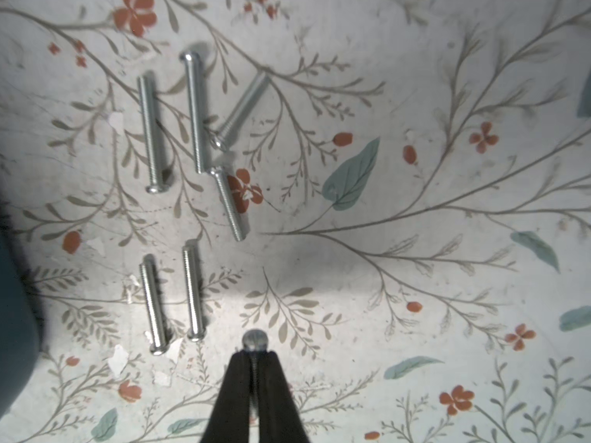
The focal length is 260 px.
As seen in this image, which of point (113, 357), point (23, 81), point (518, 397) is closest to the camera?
point (23, 81)

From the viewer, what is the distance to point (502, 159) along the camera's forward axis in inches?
5.30

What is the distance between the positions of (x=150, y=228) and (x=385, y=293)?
0.119m

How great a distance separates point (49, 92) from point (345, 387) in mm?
194

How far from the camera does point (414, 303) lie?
145 millimetres

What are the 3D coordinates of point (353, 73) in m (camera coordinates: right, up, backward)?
(0.024, 0.058, -0.113)

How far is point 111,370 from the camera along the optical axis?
12.5cm

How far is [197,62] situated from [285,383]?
11.1 centimetres

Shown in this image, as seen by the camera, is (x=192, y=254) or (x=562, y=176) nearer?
(x=192, y=254)

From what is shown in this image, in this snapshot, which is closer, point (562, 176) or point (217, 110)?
point (217, 110)

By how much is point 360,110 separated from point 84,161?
0.398 ft

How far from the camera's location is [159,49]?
9.7 centimetres

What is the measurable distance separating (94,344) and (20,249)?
0.055m

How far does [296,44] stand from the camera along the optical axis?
0.106 metres

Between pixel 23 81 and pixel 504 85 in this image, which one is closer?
pixel 23 81

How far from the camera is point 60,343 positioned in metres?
0.116

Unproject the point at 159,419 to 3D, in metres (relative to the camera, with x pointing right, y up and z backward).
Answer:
(-0.076, -0.102, -0.136)

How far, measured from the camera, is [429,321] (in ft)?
0.490

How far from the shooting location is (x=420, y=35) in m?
0.115

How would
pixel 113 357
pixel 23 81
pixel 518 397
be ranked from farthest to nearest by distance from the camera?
pixel 518 397, pixel 113 357, pixel 23 81

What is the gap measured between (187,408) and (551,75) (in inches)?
9.03

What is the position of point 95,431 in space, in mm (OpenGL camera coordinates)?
(-111, -109, -131)

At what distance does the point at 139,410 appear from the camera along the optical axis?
133mm
